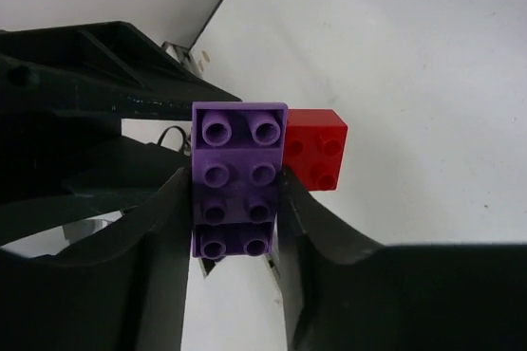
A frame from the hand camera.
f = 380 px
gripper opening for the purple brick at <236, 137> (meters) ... 0.028
